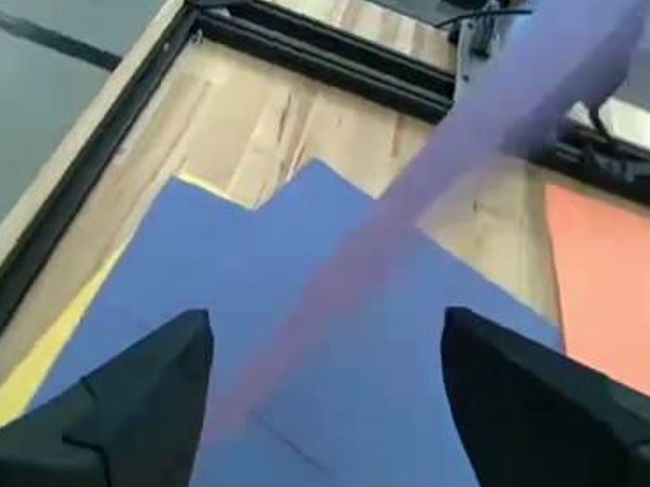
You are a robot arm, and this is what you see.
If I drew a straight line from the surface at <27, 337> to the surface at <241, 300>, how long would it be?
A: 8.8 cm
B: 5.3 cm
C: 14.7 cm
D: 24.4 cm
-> C: 14.7 cm
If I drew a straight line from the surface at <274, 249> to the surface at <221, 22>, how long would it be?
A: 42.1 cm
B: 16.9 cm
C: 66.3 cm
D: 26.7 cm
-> D: 26.7 cm
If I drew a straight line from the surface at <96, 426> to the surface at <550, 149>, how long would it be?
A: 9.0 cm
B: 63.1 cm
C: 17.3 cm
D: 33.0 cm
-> B: 63.1 cm
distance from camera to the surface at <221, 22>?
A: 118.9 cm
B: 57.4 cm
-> B: 57.4 cm
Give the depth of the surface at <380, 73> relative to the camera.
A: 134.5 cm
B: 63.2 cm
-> B: 63.2 cm
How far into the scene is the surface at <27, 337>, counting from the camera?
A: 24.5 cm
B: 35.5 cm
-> B: 35.5 cm
